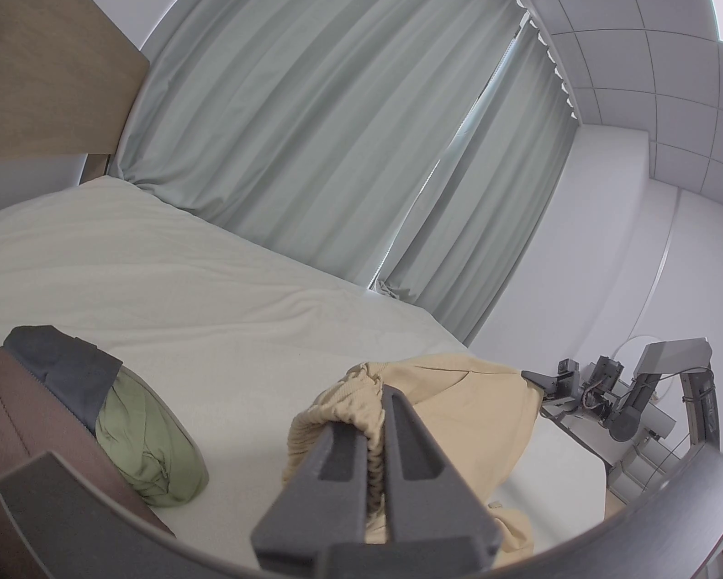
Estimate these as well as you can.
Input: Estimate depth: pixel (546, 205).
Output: It's 181.6cm away.
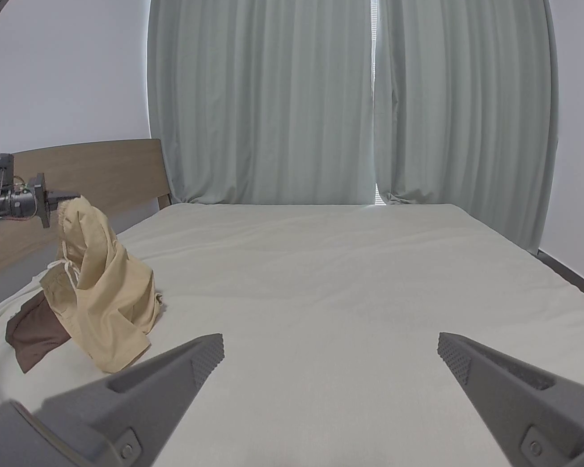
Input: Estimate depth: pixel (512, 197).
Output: It's 112.3cm away.
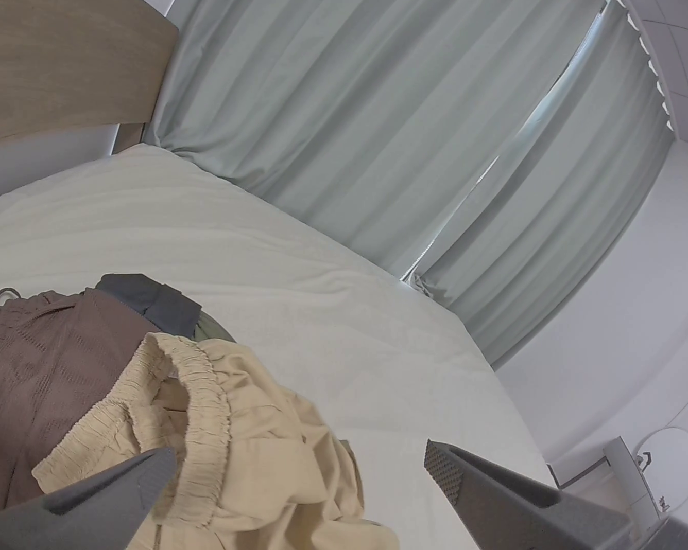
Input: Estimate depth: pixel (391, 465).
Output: It's 37.9cm away.
